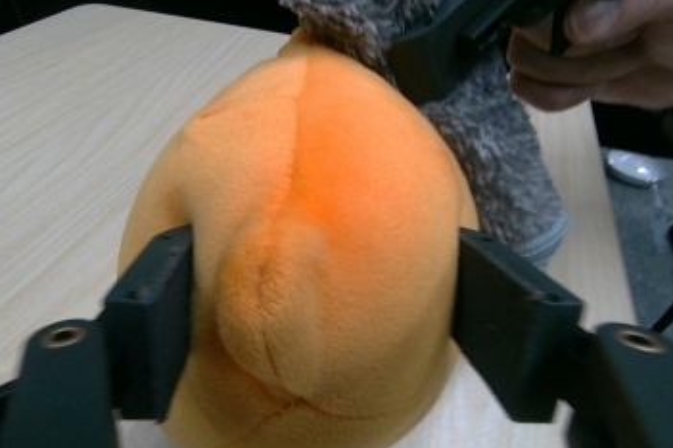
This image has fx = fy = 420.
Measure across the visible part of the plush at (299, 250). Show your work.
True span ≈ 7.9 cm
Opposite edges: (128, 224), (456, 275)
Span in the image = √((456 - 128)² + (275 - 224)²) = 332 px
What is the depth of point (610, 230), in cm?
25.1
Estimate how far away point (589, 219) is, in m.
0.258
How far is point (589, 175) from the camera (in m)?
0.291
